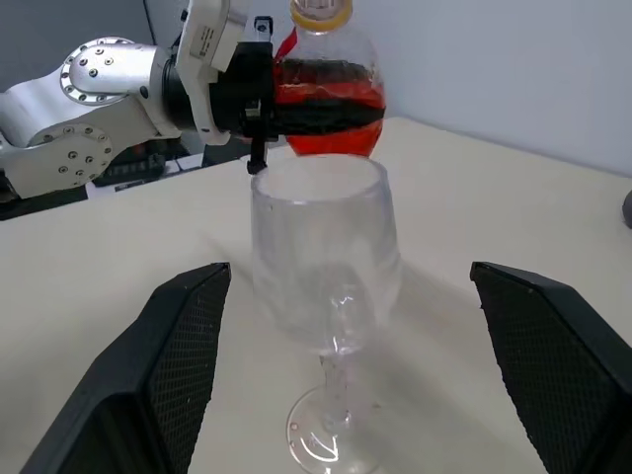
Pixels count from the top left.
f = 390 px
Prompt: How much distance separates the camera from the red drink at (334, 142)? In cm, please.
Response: 26.6 centimetres

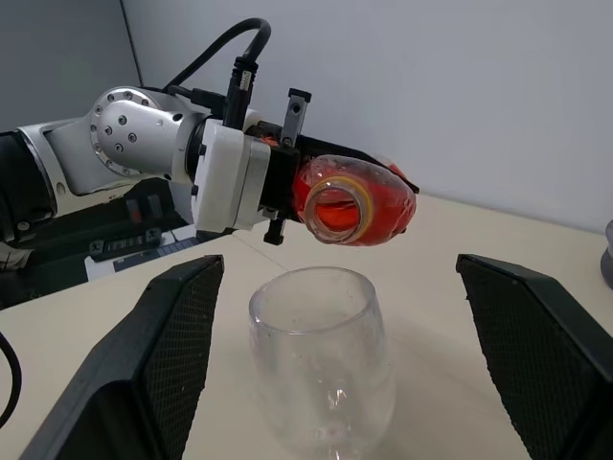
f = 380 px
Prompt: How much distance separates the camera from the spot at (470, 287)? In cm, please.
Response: 9.7 centimetres

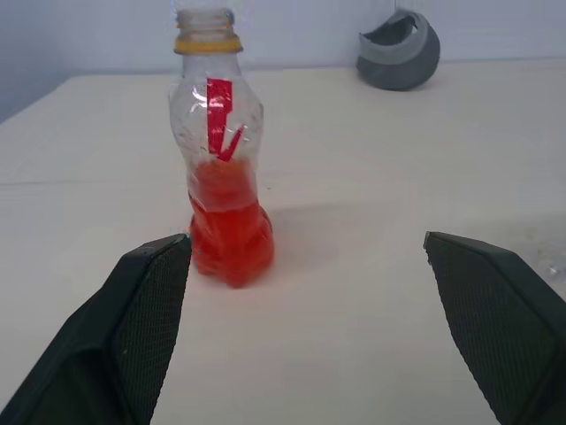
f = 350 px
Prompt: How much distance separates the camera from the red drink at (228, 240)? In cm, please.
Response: 20.7 centimetres

